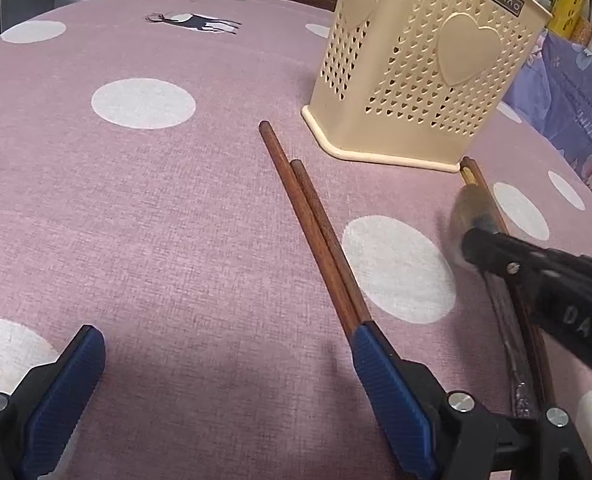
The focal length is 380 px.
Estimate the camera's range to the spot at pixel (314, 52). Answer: approx. 38.2 cm
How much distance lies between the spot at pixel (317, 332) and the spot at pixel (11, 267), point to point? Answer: approx. 12.9 cm
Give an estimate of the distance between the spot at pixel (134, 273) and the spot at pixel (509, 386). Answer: approx. 19.1 cm
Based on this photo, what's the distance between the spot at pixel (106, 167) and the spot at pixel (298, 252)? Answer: approx. 10.7 cm
